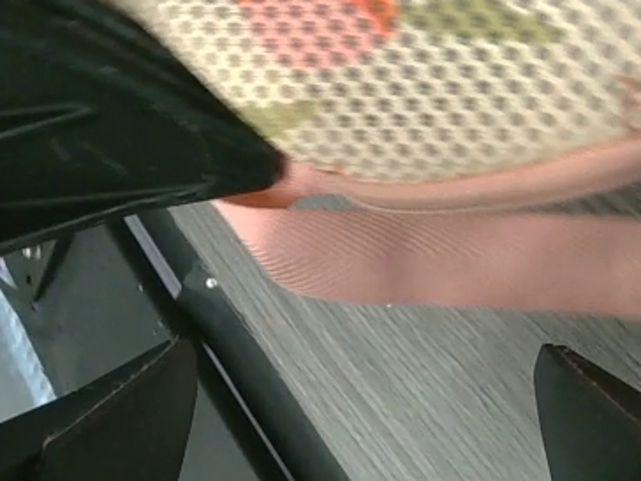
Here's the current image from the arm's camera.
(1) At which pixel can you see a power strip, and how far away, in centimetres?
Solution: power strip not found
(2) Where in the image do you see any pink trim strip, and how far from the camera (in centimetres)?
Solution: <548, 268>, 17.5 centimetres
